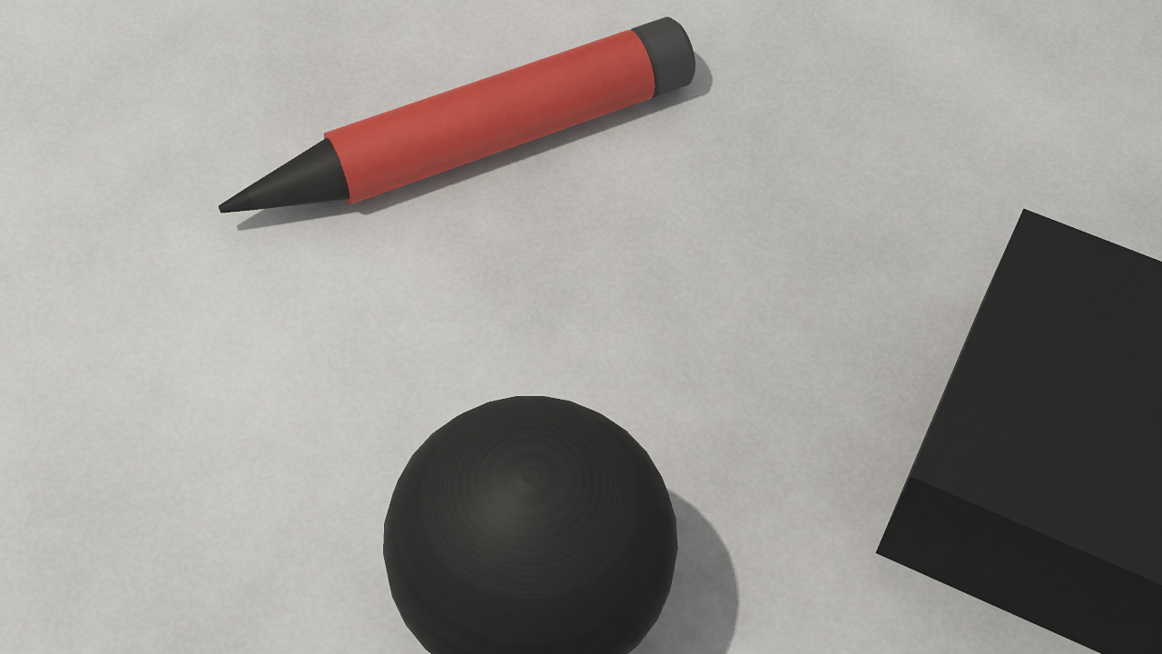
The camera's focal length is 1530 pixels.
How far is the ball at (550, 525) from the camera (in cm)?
20.0
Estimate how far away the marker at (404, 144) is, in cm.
26.4
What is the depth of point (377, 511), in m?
0.232
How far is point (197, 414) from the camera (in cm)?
24.0
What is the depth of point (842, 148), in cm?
27.1
